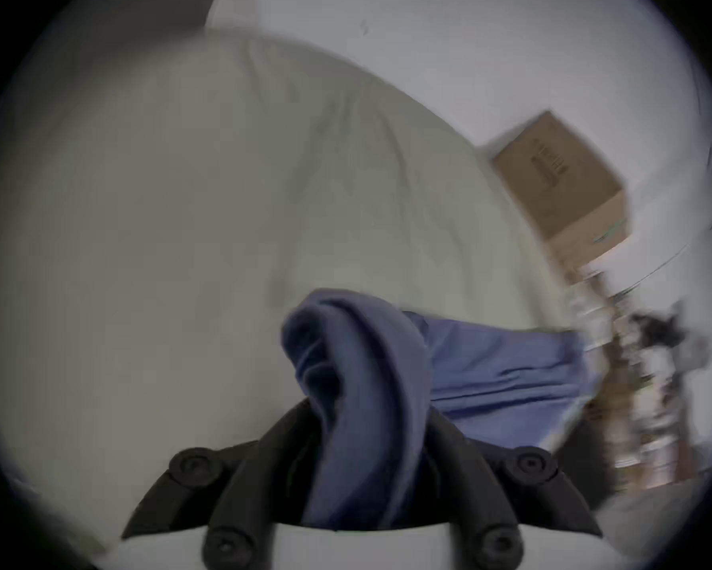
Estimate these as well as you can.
<question>What's the camera's distance to the spot at (310, 246)?</question>
<answer>7.1 in</answer>
<question>Out of the spot at (240, 150) and the spot at (517, 276), which one is the farther away?</question>
<answer>the spot at (517, 276)</answer>
<question>Depth of the spot at (224, 165) from the viewer?</question>
<answer>6.7 in</answer>
<question>Is the camera closer to the spot at (504, 305) than to the spot at (530, 141)? (yes/no)</question>
<answer>yes</answer>
